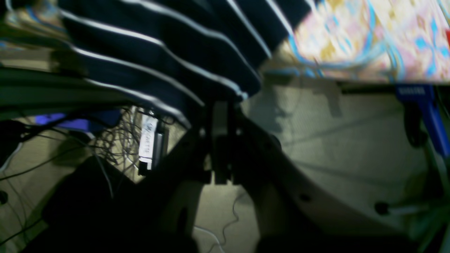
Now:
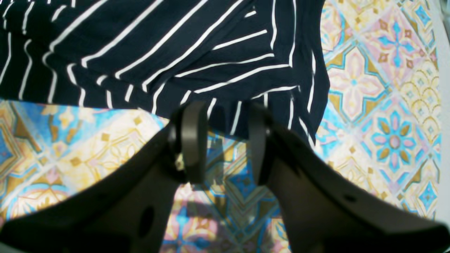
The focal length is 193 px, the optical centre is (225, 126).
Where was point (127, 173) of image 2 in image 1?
on the gripper
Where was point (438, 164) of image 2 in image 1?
out of view
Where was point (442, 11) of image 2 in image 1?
out of view
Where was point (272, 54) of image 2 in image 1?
out of view
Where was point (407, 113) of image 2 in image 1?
out of view
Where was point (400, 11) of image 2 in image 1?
out of view
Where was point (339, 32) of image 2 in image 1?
out of view
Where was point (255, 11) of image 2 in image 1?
out of view
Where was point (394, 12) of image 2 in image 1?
out of view
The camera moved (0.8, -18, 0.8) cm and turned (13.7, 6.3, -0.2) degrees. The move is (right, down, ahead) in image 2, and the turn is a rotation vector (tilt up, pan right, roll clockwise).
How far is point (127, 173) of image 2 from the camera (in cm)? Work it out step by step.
Match in image 1: it moves with the camera, so can't triangulate
Estimated depth ≈ 6.7 cm
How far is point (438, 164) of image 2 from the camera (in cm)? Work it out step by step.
Match in image 1: out of view, so can't triangulate
Estimated depth ≈ 25.2 cm
